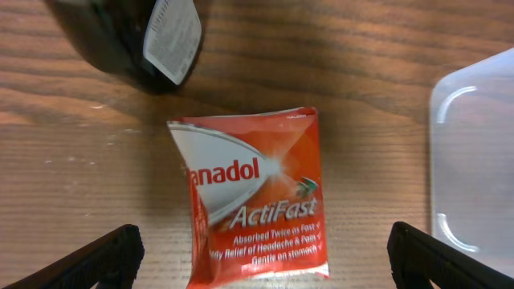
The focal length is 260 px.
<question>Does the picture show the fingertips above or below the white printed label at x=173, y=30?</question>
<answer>Below.</answer>
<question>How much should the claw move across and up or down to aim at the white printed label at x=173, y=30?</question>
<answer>Left by 1.3 in / up by 2.7 in.</answer>
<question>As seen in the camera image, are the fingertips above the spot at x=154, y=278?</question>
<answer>Yes.</answer>
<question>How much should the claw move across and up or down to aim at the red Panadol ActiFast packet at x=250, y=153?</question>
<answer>Left by 0.1 in / up by 0.7 in.</answer>
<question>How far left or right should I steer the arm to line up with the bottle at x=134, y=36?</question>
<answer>Left by 1.6 in.</answer>
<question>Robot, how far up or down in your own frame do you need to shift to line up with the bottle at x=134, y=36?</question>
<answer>Up by 2.6 in.</answer>
